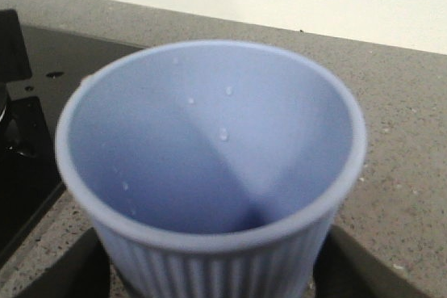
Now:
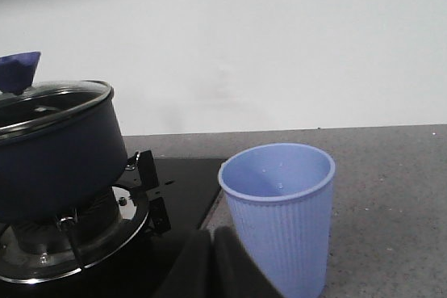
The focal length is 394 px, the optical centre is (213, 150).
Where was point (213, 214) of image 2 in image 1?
hidden
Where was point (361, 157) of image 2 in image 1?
[358, 88]
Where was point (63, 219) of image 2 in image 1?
out of view
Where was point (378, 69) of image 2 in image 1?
out of view
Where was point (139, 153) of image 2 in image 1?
out of view
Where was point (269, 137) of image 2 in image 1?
[230, 31]
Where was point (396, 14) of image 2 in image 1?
out of view
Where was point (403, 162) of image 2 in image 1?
[418, 107]
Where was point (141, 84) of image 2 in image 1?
out of view
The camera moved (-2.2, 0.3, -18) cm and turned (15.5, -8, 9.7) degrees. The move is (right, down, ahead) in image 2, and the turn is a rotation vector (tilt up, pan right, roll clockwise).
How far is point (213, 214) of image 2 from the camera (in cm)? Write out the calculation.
In image 1: hidden, so can't triangulate
Depth by eye ≈ 43.5 cm
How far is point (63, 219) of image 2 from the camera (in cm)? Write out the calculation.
In image 1: out of view, so can't triangulate
Depth by eye ≈ 36.3 cm
